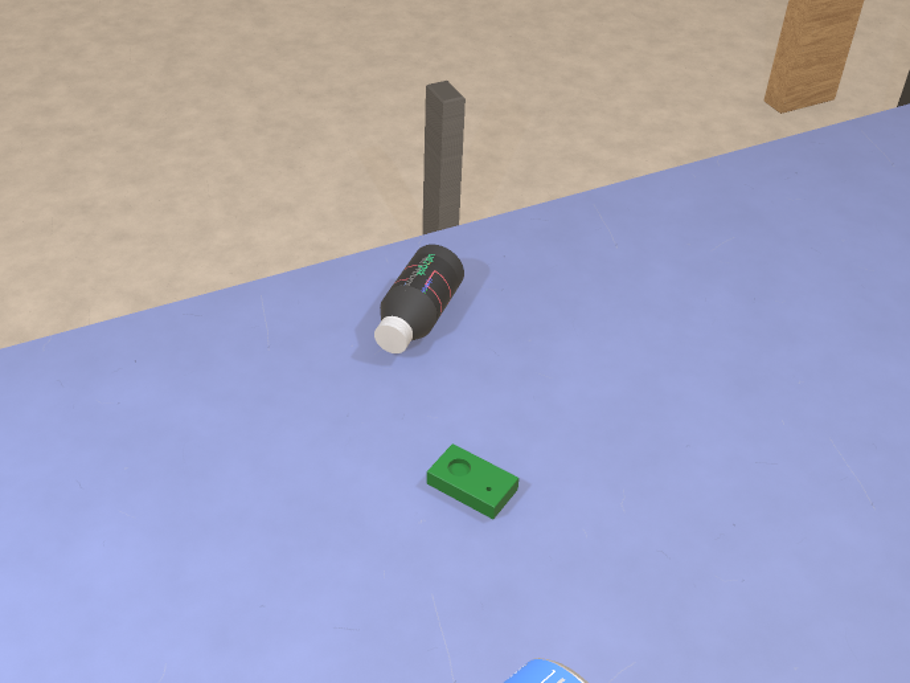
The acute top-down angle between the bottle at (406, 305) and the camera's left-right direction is 68 degrees.
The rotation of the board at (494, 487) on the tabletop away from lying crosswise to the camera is 33 degrees.
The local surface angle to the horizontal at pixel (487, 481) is 1 degree.
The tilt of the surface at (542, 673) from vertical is 60 degrees.
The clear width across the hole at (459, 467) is 1.8 centimeters.
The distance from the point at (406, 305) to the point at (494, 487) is 18.8 centimeters.
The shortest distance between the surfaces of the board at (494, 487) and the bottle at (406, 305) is 10.8 centimeters.
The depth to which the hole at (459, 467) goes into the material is 0.5 centimeters.
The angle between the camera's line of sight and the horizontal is 42 degrees.
